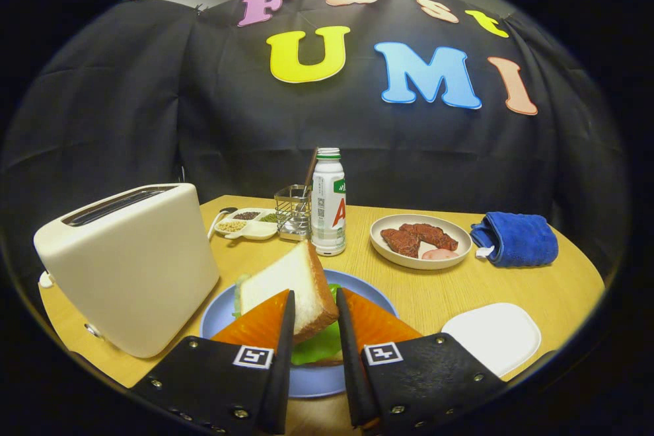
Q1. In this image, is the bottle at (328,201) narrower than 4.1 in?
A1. yes

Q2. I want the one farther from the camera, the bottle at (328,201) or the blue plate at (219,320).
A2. the bottle

